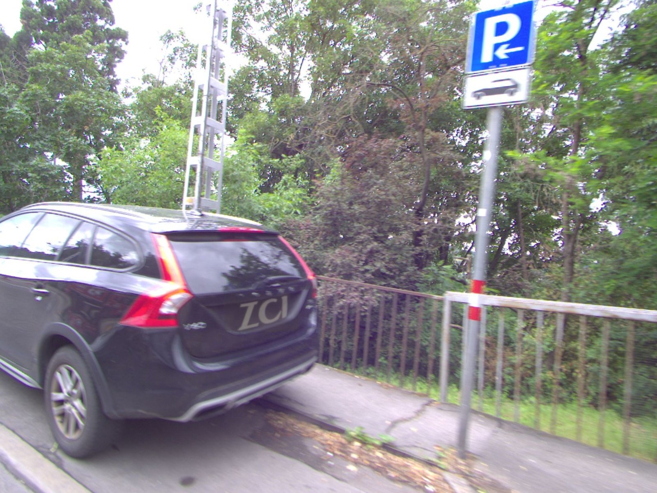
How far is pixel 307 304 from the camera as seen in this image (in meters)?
3.11

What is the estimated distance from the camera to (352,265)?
6.49 meters

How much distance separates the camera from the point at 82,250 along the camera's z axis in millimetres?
2700

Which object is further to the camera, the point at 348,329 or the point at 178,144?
the point at 178,144

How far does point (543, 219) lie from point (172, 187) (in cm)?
1774

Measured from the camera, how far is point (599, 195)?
5501mm

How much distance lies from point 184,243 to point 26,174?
14.7m

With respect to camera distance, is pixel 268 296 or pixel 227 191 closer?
pixel 268 296

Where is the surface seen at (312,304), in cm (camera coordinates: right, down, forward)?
(-13, 45, 325)

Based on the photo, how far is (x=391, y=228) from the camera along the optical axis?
340 inches

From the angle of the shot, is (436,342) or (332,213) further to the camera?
(332,213)

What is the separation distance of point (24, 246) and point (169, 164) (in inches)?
286

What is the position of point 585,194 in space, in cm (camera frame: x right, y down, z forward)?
(342, -67, 534)

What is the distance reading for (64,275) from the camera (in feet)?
8.48

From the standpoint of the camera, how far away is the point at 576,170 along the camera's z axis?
4.42 metres

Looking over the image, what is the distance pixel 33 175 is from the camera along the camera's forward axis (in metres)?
13.4

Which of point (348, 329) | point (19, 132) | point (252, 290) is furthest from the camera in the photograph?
point (19, 132)

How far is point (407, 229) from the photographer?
8268 mm

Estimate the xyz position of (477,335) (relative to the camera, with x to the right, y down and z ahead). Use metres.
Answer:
(2.79, 1.60, 7.50)

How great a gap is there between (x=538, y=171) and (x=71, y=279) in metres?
4.86

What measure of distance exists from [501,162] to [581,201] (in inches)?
149

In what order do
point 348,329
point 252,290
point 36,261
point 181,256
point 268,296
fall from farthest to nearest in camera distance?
1. point 348,329
2. point 36,261
3. point 268,296
4. point 252,290
5. point 181,256

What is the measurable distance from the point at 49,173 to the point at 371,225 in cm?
1167
